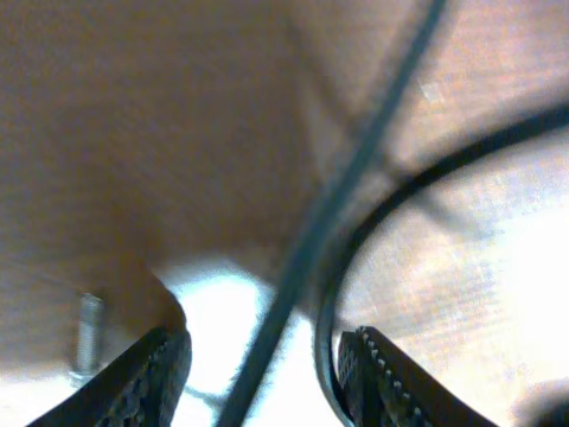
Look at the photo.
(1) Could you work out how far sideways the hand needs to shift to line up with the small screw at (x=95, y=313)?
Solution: left by 3.7cm
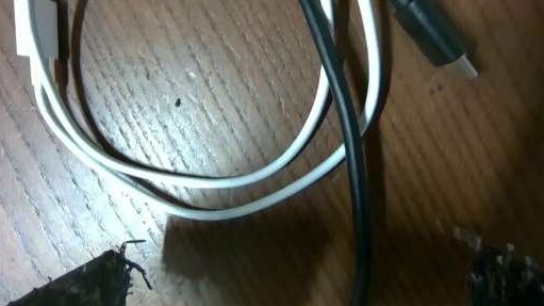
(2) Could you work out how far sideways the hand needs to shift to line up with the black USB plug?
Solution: right by 3.2cm
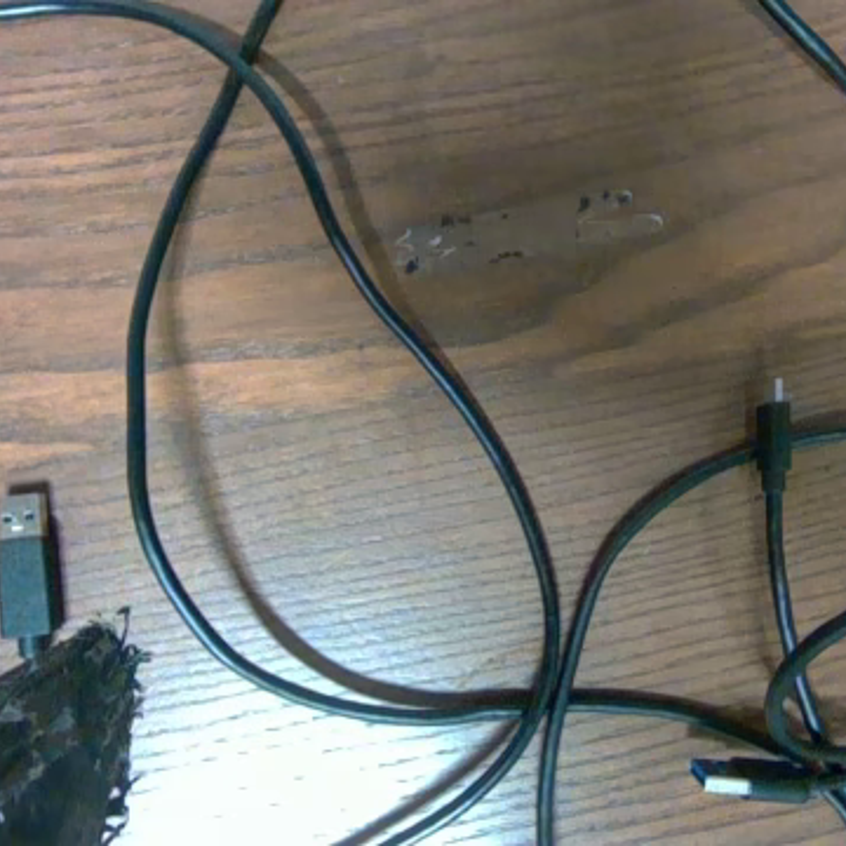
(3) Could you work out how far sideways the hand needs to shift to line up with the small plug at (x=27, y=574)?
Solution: left by 13.1cm
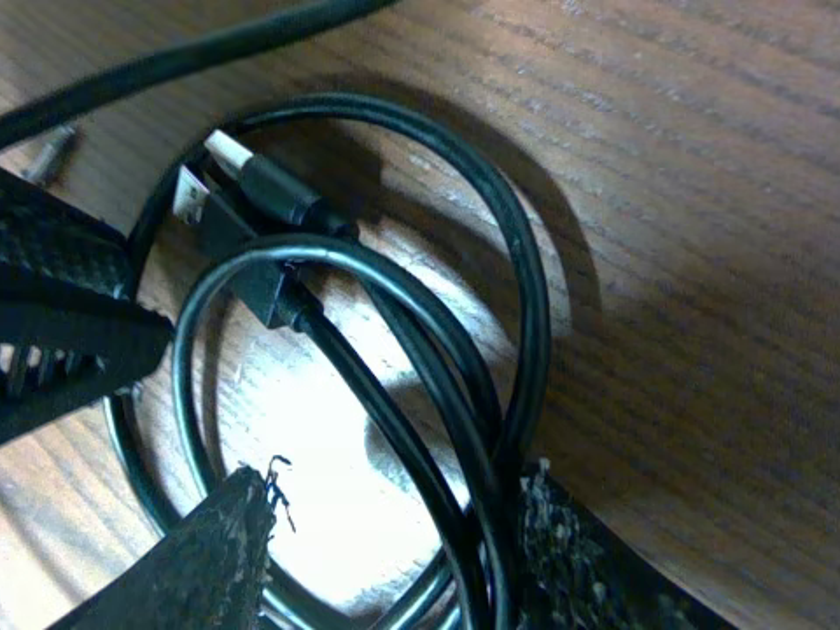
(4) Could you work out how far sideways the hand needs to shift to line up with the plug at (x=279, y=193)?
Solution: left by 1.6cm
